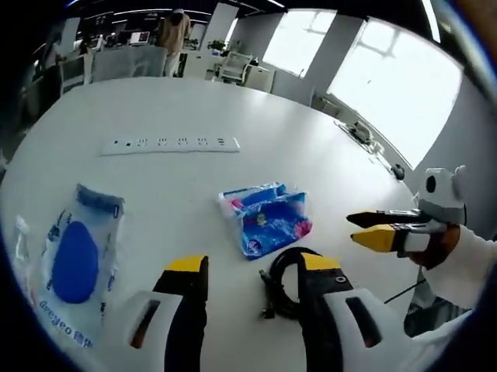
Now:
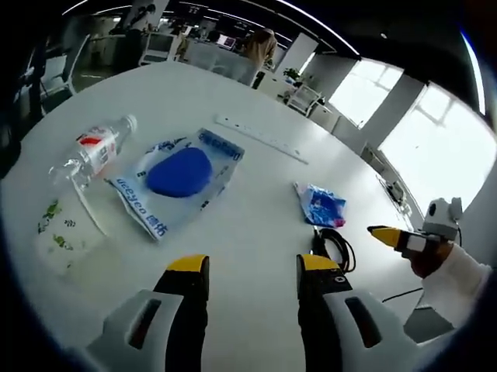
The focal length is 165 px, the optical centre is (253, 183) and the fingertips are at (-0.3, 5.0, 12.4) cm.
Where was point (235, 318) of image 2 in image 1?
out of view
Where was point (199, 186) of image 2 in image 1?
[92, 280]
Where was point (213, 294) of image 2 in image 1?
out of view
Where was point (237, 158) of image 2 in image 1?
[117, 214]
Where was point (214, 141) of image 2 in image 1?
[90, 200]
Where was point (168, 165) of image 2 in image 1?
[61, 261]
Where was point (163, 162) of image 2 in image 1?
[56, 259]
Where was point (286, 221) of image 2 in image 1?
[218, 265]
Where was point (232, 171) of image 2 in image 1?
[115, 240]
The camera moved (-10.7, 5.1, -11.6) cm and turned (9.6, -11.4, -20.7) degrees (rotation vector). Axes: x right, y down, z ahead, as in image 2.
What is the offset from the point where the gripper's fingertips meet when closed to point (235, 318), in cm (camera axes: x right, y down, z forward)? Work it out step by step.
In image 1: out of view, so can't triangulate
Depth by eye ≈ 13.3 cm
Right of the camera ≈ -1.9 cm
Down from the camera ≈ 14.7 cm
Offset = (right, down, depth) − fingertips = (-1.9, 14.7, 13.3) − (-0.3, 5.0, 12.4) = (-1.6, 9.7, 0.9) cm
Between the fingers? no
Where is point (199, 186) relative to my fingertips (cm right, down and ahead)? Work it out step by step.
In image 1: (92, 280)
Lens distortion: too large to triangulate
Depth by eye ≈ 21.9 cm
Right of the camera ≈ -7.4 cm
Down from the camera ≈ 0.3 cm
Offset = (right, down, depth) − fingertips = (-7.4, 0.3, 21.9) − (-0.3, 5.0, 12.4) = (-7.1, -4.7, 9.5) cm
Between the fingers? no
